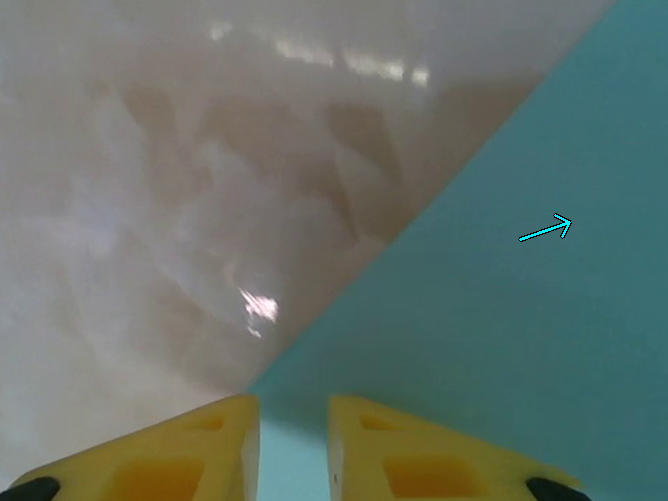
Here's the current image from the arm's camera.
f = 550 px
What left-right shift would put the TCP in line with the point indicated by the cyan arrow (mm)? 39 mm right
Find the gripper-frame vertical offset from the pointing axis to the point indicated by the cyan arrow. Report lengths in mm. 38 mm up
